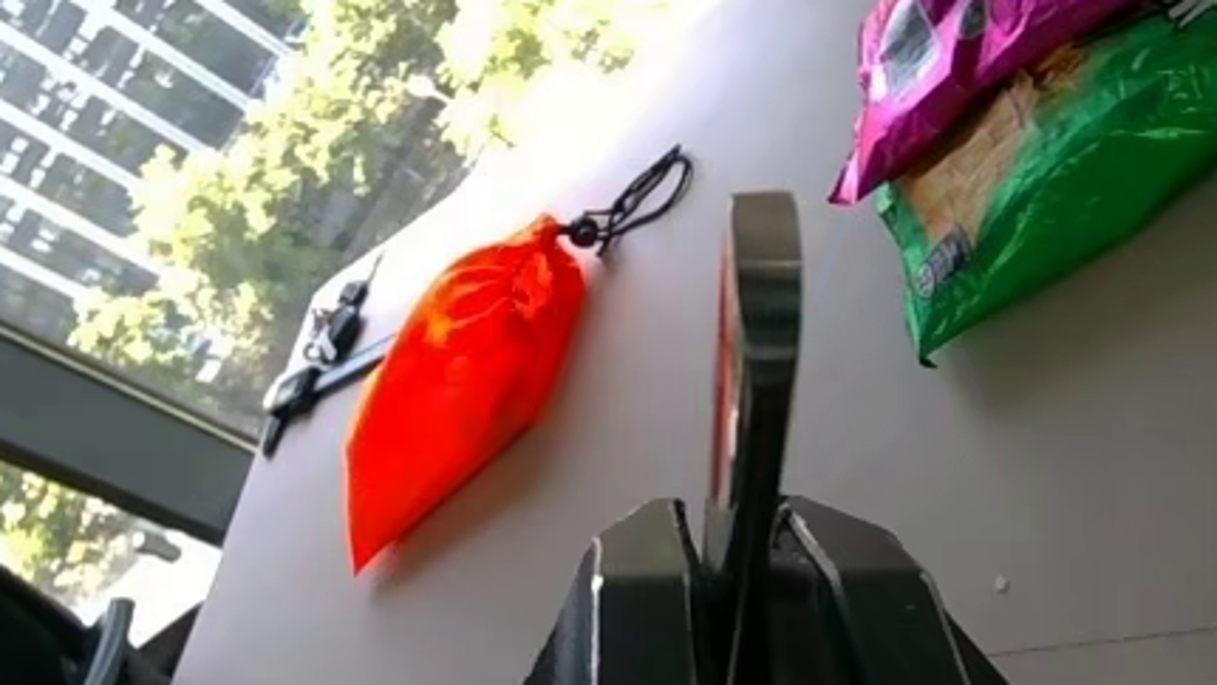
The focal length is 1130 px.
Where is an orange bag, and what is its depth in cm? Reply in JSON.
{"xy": [465, 377], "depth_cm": 55.0}
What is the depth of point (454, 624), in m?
0.55
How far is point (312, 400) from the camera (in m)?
0.85
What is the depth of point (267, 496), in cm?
83.9
